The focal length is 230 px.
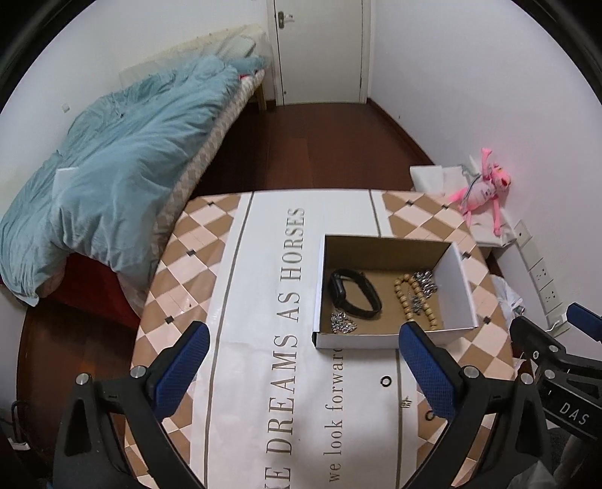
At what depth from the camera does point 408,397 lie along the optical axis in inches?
8.50

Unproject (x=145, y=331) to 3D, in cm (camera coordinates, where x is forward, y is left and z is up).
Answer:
(27.5, 23.4, -11.4)

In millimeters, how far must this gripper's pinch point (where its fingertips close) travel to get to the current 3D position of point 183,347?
69

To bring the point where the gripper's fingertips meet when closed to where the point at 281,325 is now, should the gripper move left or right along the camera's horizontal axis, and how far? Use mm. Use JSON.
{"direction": "left", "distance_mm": 25}

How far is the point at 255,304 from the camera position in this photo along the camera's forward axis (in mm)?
302

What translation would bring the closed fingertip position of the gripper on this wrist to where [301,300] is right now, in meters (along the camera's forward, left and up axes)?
(0.172, 0.001, -0.025)

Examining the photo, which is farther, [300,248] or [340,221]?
[340,221]

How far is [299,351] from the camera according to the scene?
0.262m

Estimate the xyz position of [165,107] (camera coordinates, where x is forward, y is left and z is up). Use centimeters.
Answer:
(57.2, 47.1, 50.9)

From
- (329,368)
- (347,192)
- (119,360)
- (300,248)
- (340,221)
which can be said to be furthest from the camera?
(119,360)

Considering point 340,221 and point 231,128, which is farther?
point 231,128

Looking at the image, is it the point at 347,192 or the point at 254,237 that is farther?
the point at 347,192

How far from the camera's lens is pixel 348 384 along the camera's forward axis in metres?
0.235

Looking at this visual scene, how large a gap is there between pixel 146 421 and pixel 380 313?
0.932ft

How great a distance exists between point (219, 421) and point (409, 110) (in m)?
1.798

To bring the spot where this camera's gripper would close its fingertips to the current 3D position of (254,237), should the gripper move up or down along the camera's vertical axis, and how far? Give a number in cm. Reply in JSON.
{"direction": "up", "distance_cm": 6.5}

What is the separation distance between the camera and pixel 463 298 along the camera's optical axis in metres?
0.224

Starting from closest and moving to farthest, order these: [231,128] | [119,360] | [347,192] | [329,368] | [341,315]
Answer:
[329,368], [341,315], [347,192], [119,360], [231,128]

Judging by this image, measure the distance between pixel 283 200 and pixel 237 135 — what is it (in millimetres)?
1513

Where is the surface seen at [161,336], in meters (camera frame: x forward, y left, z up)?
(0.272, 0.200, -0.115)

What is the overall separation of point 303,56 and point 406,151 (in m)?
1.345

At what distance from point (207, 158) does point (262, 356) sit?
602mm

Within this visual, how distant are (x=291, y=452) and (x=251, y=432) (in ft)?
0.167

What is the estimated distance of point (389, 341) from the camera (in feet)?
0.727

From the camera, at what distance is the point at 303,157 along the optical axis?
1328 millimetres

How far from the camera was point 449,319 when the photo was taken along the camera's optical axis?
250 mm

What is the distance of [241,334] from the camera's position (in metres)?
0.276
